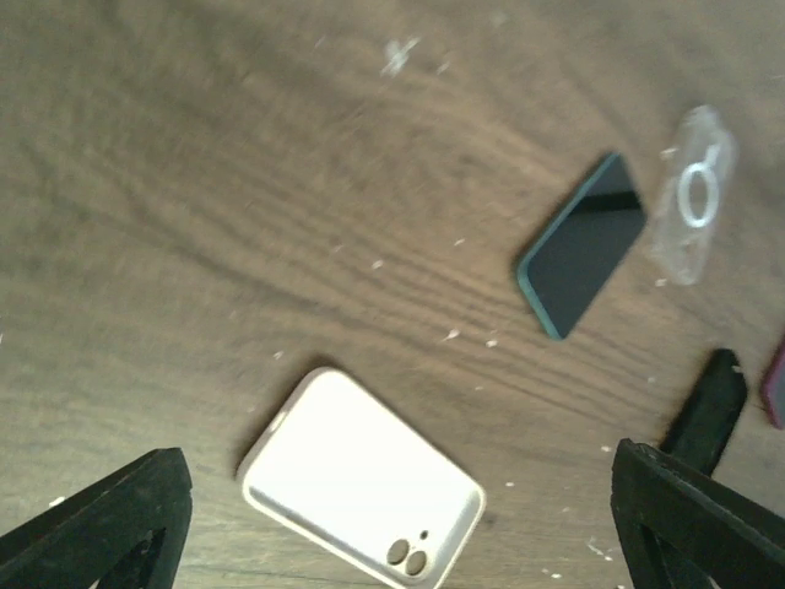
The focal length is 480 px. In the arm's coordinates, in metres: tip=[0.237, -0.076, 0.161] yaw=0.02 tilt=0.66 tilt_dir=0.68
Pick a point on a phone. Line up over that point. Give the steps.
Phone: at (582, 246)
Where the gripper would land: (229, 359)
Offset right in the image: about 0.246 m
Offset up in the image: about 0.059 m
Image right, in the arm's axes = (cos(yaw), sin(yaw)) = (cos(0.02), sin(0.02)) = (1.000, 0.020)
Image up, in the arm's axes = (-sin(yaw), cos(yaw)) = (-0.020, 1.000)
Move = offset right * image right + offset up * image up = 0.246 * (1.000, 0.020) + 0.059 * (-0.020, 1.000) = (0.245, 0.064) m
Target = tip + move = (0.237, -0.076) + (0.245, 0.064) = (0.482, -0.012) m
Length of the move = sqrt(0.245^2 + 0.064^2) = 0.253 m
Lined up before moving (within 0.02 m)? 0.253 >= 0.02, so no
